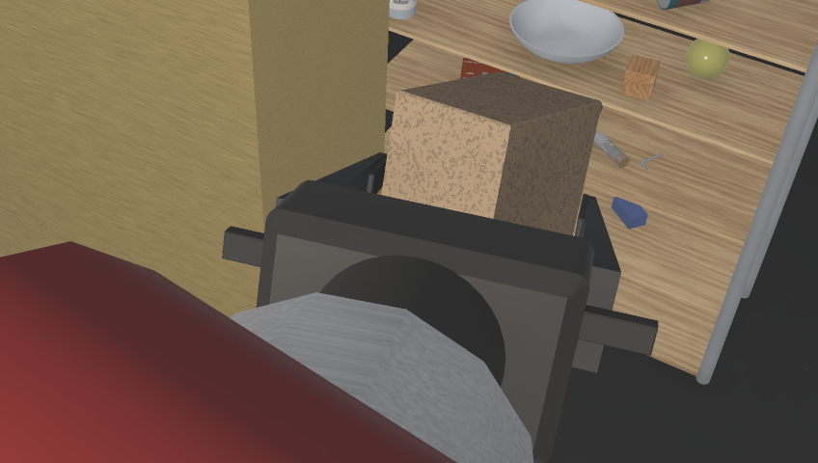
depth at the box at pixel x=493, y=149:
36.4 cm.
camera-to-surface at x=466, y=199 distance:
37.5 cm.
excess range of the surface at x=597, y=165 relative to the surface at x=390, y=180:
110.9 cm.
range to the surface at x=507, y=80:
42.6 cm.
